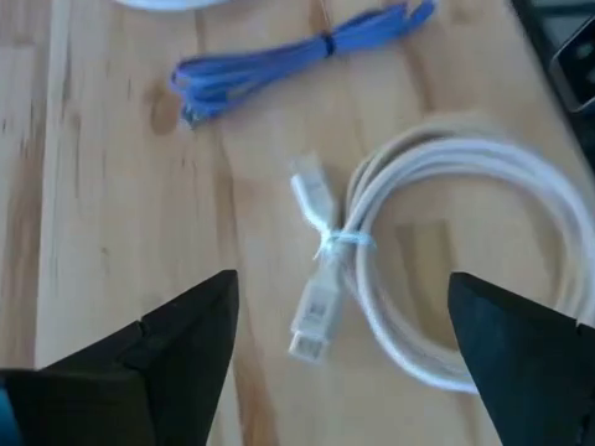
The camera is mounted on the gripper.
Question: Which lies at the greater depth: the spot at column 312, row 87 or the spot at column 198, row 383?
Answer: The spot at column 312, row 87

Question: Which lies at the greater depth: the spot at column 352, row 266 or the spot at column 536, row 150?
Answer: The spot at column 536, row 150

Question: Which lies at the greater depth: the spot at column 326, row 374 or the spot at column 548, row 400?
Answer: The spot at column 326, row 374

